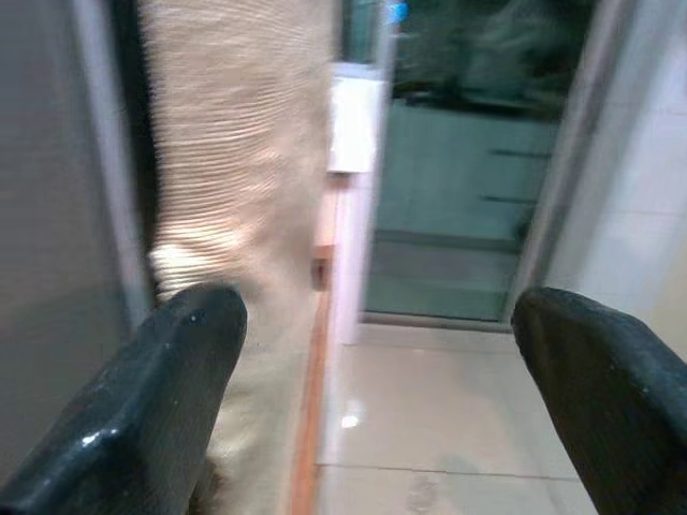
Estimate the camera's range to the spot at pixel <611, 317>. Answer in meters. 0.07 m from the camera.
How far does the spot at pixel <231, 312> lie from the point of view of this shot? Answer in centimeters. The depth is 9 cm.
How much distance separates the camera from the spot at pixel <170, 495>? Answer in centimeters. Looks like 7 cm.
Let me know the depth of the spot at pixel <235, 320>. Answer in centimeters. 9 cm.
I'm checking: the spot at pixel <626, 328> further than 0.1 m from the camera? No.
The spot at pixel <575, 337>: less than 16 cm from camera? Yes.
